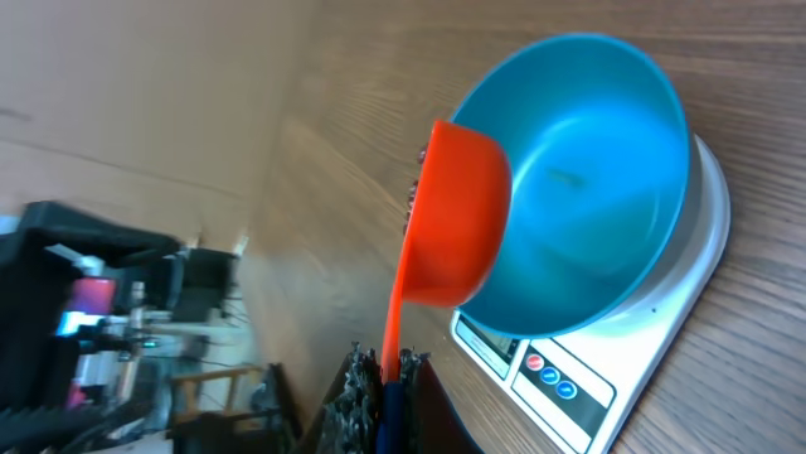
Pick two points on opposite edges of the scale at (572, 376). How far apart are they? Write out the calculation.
True size ~ 17.6 cm
Opposite edges: (509, 396), (726, 240)
Apparent size = sqrt((726 - 509)**2 + (396 - 240)**2) = 267 px
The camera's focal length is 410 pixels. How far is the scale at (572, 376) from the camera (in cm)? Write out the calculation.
Depth = focal length * true size / apparent size = 410 * 17.6 / 267 = 27.0 cm
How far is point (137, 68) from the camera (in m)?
0.764
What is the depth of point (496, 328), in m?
0.224
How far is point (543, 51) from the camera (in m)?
0.234
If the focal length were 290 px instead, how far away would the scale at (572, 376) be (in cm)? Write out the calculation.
Depth = focal length * true size / apparent size = 290 * 17.6 / 267 = 19.1 cm
